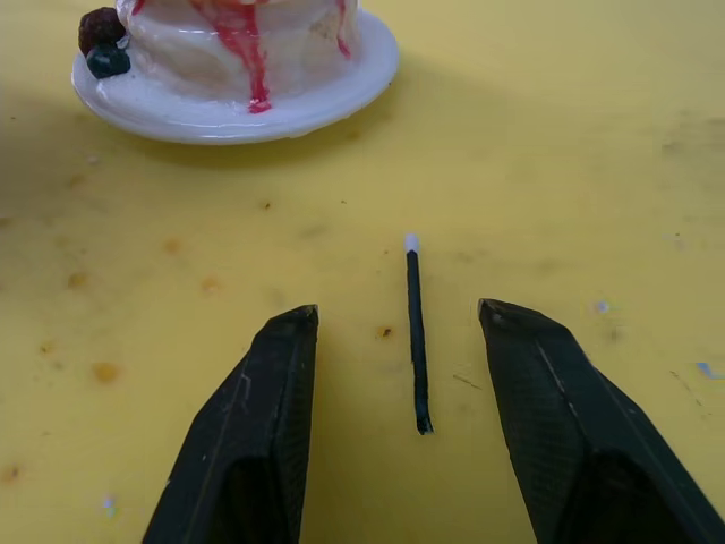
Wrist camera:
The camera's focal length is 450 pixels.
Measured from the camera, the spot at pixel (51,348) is 103 mm away.
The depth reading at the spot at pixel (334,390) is 98 mm.
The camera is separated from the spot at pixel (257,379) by 70 mm.
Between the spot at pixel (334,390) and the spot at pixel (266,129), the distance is 86 mm.
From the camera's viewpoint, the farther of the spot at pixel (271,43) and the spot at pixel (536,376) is the spot at pixel (271,43).
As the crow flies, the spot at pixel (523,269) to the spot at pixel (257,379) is 81 mm.
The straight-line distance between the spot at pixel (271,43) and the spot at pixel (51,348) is 105 mm.
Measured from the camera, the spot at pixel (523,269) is 121 mm away.
